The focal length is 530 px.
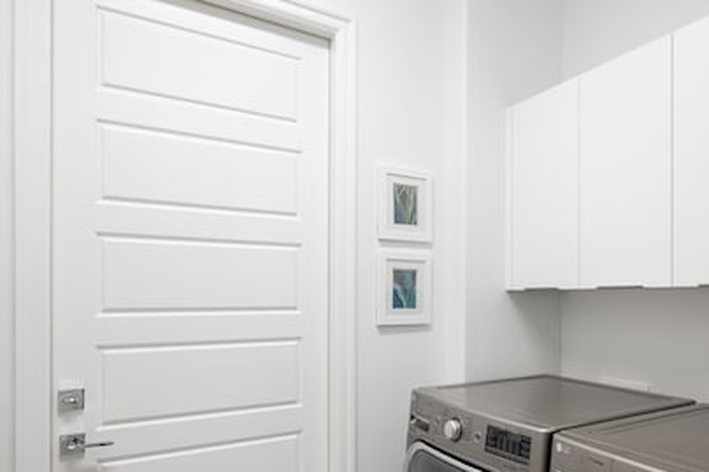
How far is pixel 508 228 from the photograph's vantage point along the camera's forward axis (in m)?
2.19

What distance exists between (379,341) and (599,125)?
112 centimetres

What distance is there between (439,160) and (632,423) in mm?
1300

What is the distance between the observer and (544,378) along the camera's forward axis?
7.08 feet

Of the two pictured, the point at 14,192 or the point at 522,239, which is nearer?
the point at 14,192

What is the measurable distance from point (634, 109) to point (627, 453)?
1.09m

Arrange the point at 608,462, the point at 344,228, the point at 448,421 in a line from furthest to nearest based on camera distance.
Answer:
the point at 344,228 > the point at 448,421 > the point at 608,462

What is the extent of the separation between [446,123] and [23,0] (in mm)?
1421

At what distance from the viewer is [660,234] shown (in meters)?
1.51

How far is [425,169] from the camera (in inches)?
86.9

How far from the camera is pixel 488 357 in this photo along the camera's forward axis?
2.10 m

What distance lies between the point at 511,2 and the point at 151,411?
2.13 meters

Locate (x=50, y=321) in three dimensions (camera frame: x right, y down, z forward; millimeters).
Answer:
(-857, 256, 1655)

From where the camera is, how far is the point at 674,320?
70.4 inches

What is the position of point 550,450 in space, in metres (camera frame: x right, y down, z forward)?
(0.50, 0.55, 1.25)

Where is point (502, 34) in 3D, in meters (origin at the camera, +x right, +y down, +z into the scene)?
(0.65, -0.86, 2.29)

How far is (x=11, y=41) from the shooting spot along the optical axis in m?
1.68

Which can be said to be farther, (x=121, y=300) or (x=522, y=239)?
(x=522, y=239)

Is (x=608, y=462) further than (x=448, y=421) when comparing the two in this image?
No

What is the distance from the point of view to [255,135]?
78.5 inches

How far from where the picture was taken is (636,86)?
162 cm

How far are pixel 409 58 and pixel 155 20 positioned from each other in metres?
0.92

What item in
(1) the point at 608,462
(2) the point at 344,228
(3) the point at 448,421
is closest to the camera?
(1) the point at 608,462
